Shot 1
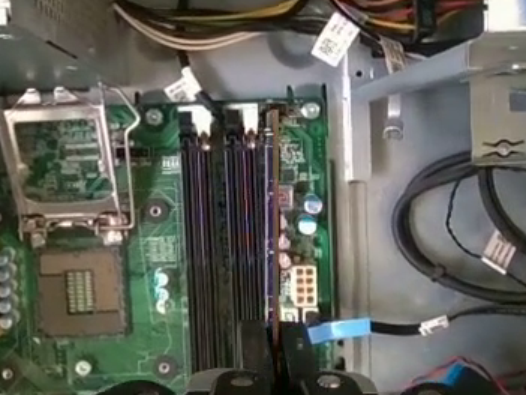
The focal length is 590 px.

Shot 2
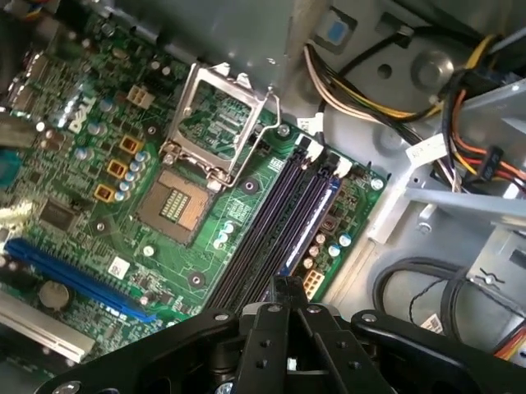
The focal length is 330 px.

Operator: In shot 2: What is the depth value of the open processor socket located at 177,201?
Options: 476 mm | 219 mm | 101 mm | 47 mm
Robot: 219 mm
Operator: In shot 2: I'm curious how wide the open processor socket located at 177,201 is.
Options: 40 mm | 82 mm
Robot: 40 mm
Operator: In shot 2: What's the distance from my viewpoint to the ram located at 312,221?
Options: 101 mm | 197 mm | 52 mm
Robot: 197 mm
